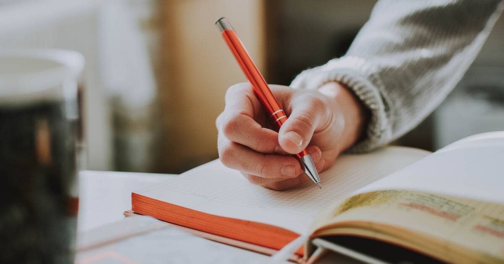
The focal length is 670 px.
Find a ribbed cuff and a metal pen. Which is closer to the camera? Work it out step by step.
Ribbed cuff: at (361, 89), depth ~ 54.3 cm
Metal pen: at (263, 91), depth ~ 45.9 cm
Compare the depths: 45.9 < 54.3
Closer: metal pen
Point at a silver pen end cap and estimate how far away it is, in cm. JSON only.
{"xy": [310, 169], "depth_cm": 43.2}
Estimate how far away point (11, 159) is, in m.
0.27
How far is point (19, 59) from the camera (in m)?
0.29
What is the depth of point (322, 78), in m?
0.56
